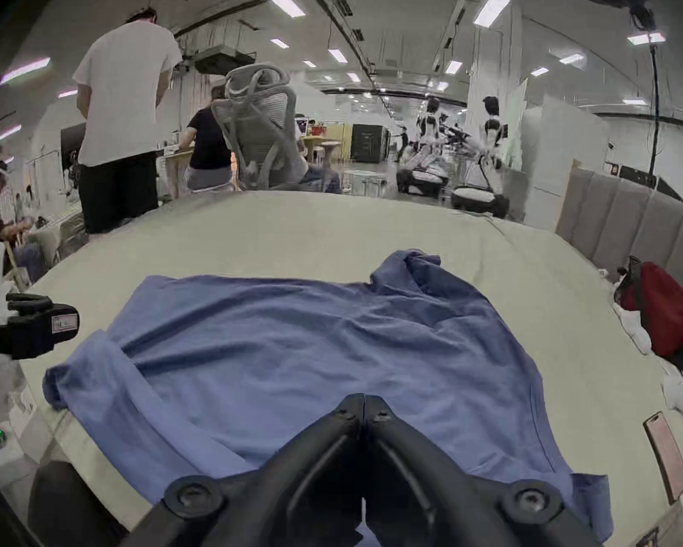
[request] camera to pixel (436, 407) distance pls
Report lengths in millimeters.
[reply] 206 mm
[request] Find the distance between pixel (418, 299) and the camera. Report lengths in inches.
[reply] 13.8 in
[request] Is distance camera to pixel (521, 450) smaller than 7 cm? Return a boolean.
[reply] False
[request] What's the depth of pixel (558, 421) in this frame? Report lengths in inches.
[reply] 6.7 in
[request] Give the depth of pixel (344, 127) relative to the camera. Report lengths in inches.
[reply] 265.3 in
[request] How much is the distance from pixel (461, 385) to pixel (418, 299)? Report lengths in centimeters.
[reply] 15.1 cm
